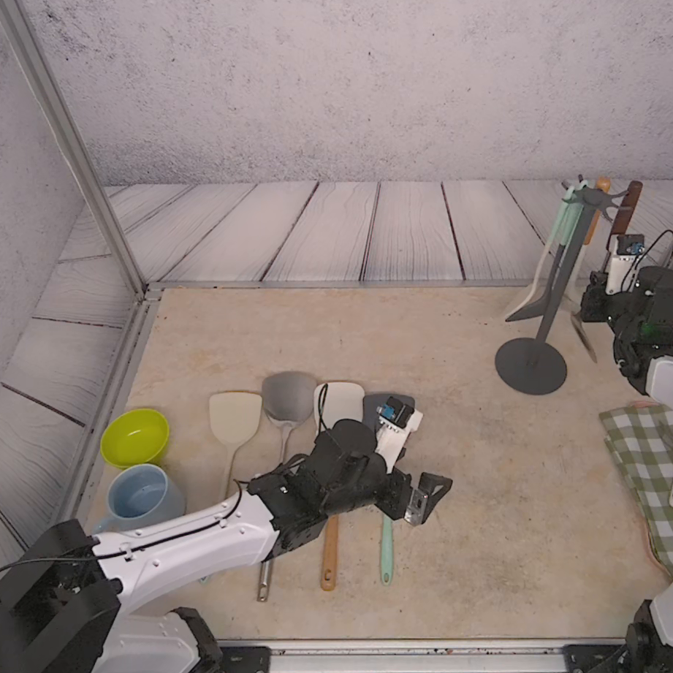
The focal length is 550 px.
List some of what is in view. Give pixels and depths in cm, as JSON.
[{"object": "lime green bowl", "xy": [135, 436], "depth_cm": 97.8}]
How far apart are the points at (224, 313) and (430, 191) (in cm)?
50.7
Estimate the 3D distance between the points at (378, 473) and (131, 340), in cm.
71.3
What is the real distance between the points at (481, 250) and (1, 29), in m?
0.929
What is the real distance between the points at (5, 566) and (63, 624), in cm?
6.3
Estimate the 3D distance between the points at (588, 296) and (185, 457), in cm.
72.8
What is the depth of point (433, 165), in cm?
105.6
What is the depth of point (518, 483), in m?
0.931
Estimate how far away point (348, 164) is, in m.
1.054
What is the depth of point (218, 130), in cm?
99.8
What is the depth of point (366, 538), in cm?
87.2
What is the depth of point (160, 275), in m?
1.264
